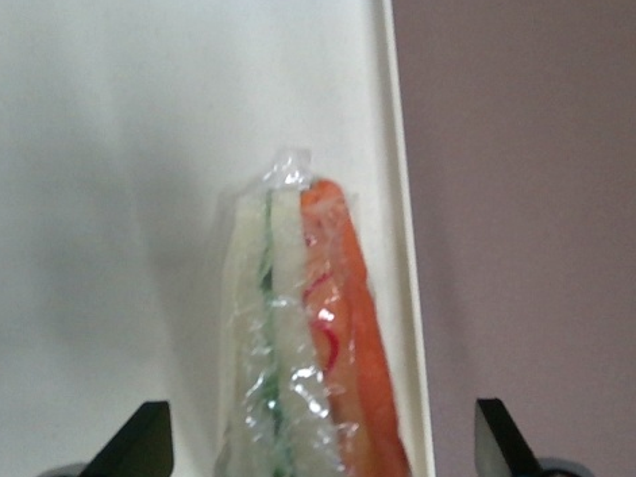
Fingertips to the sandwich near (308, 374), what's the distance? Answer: 17 mm
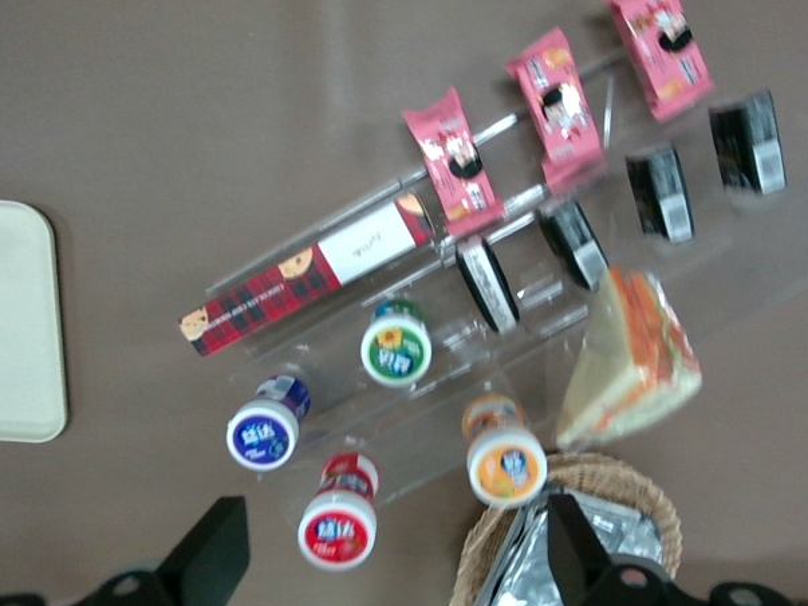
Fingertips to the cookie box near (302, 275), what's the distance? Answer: 318 mm
